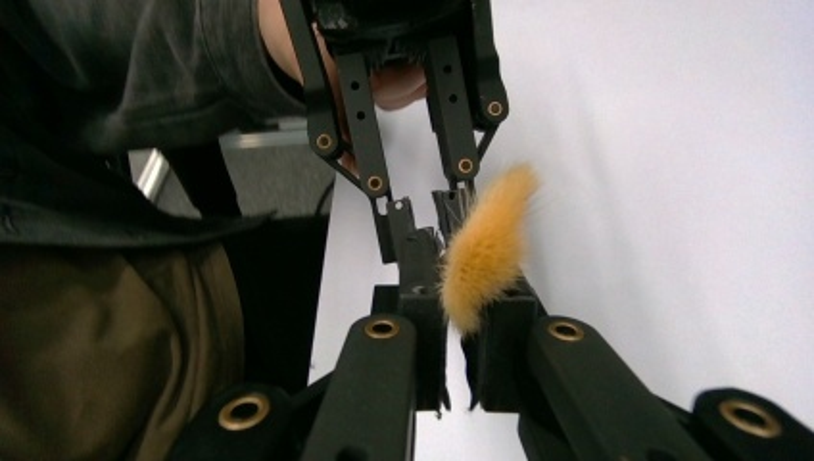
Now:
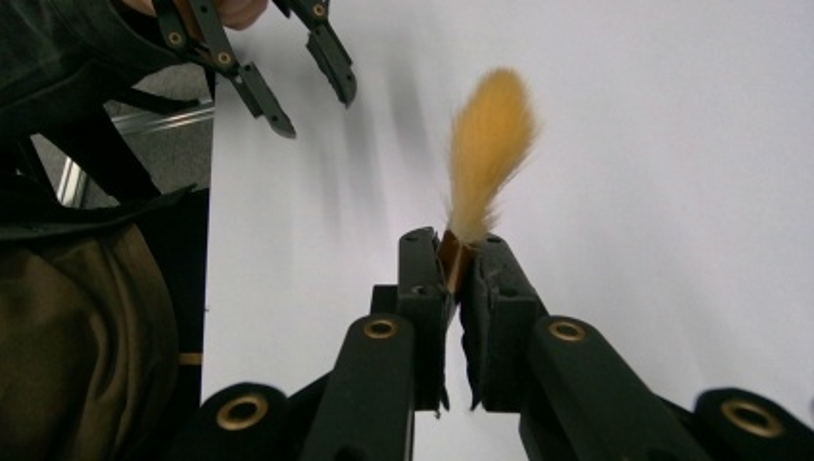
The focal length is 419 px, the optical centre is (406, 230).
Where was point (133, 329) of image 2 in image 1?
[205, 357]
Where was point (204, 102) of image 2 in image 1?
[285, 127]
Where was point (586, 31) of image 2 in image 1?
[737, 135]
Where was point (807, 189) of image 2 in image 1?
out of view
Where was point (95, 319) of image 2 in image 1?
[172, 341]
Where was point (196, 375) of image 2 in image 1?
hidden
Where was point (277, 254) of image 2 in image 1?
hidden
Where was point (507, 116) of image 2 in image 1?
moved
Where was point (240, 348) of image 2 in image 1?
hidden
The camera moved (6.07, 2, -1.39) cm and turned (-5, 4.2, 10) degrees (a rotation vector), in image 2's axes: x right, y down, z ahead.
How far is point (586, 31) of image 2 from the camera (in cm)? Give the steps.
Same point in image 1: (737, 135)
Lens distortion: small
With the camera's turn undone = (737, 135) rotated by (5, -4.2, -10) degrees = (675, 49)
Parallax in x = 675 - 586 = 89 px
Pixels from centre = 675 - 406 = 269 px
Depth = (focal length * move right - pixels from centre * move ahead) / parallax = (419 * 6.07 - 269 * (-1.39)) / 89 = (2543.33 - (-373.91)) / 89 = 2917.24 / 89 = 32.8 cm
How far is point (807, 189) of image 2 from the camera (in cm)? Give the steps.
Same point in image 1: out of view, so can't triangulate
Estimated depth ~ 24.0 cm
